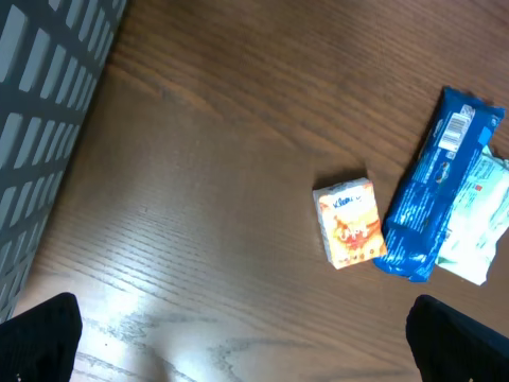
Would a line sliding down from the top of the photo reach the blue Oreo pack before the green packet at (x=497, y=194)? yes
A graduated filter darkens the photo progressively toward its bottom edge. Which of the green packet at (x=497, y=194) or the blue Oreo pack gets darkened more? the green packet
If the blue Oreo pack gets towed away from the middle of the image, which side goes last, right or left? left
